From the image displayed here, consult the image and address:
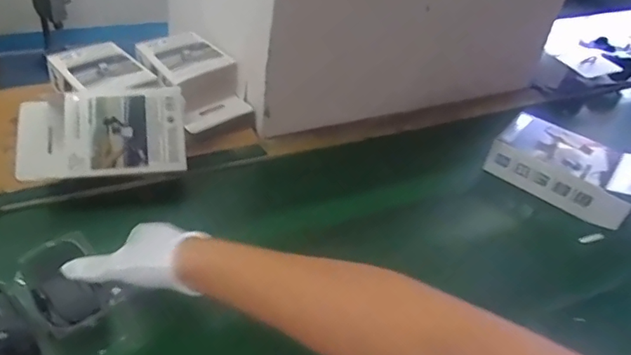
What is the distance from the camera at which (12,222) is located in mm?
693

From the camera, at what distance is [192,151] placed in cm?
90.6

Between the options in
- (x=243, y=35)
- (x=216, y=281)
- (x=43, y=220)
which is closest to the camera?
(x=216, y=281)

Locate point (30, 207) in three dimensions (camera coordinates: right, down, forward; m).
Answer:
(-0.425, 0.046, 0.709)

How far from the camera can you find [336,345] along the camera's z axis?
44.9cm

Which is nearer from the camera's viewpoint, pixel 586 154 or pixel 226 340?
pixel 226 340

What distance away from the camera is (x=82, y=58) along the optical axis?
35.22 inches

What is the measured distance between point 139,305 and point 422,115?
26.99 inches

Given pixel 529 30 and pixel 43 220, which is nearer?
pixel 43 220

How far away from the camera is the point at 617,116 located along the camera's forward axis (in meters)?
1.370

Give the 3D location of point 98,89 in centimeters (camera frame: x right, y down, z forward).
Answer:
(-38.4, -15.5, 83.4)

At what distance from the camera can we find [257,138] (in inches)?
36.39

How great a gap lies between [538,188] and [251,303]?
642 millimetres

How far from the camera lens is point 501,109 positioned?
1.151 m

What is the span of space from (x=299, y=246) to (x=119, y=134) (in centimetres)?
40.8

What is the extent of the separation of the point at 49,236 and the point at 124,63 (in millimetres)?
353

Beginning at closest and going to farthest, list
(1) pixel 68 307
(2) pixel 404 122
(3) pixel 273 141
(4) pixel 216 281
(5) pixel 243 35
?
(4) pixel 216 281 → (1) pixel 68 307 → (5) pixel 243 35 → (3) pixel 273 141 → (2) pixel 404 122

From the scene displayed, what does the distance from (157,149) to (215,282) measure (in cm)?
33.5

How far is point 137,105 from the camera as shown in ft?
2.419

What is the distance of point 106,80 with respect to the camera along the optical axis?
2.761 feet

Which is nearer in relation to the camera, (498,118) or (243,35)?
(243,35)

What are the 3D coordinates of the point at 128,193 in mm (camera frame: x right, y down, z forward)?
(-313, 26, 810)

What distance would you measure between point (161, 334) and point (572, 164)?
716mm
